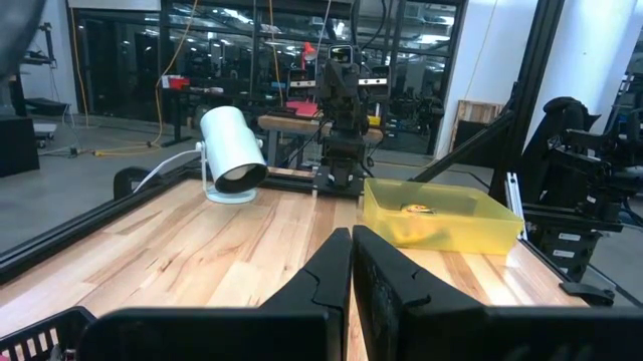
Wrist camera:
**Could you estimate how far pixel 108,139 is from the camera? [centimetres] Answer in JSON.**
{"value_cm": 436.3}

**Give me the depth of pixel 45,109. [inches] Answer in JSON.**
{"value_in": 166.8}

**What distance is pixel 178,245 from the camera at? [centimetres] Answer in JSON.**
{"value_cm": 49.1}

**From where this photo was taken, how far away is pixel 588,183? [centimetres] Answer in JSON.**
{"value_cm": 75.6}

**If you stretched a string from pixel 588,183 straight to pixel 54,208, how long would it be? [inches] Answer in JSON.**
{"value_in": 126.0}

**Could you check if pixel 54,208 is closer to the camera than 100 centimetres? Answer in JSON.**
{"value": false}

